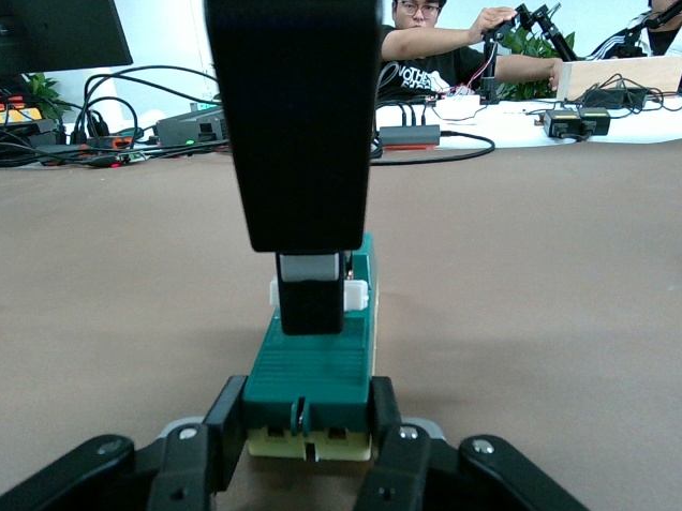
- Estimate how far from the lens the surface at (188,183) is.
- The depth is 52.4 cm.
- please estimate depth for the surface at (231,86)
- Approximately 8.5 cm.
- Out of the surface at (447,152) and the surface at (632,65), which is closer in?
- The surface at (447,152) is nearer the lens.
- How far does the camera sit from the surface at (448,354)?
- 19.6 cm from the camera.
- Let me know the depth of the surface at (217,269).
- 29.8 cm or so.
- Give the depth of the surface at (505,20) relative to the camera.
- About 114.5 cm.
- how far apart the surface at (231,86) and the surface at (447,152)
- That's roughly 53.1 cm.
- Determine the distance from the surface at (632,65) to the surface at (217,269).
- Just about 116.8 cm.
